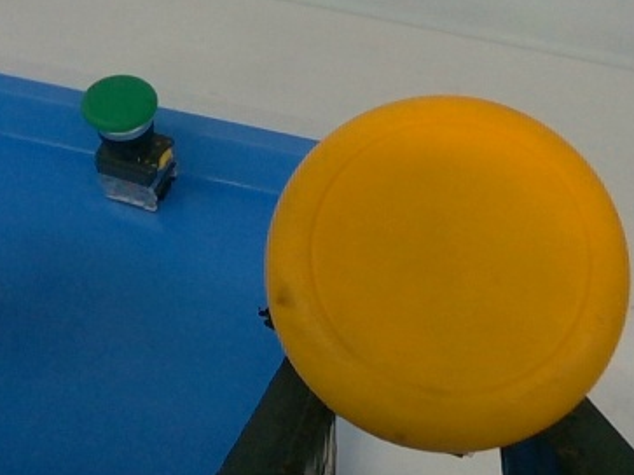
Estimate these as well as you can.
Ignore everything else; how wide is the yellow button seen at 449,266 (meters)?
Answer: It measures about 0.036 m.
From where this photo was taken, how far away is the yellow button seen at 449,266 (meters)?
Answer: It's about 0.069 m away.
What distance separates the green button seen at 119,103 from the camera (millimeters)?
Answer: 347 mm.
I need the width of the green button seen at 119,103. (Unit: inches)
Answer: I'd estimate 1.5 in.
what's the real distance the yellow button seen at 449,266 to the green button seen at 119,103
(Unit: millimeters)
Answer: Straight line: 309 mm.
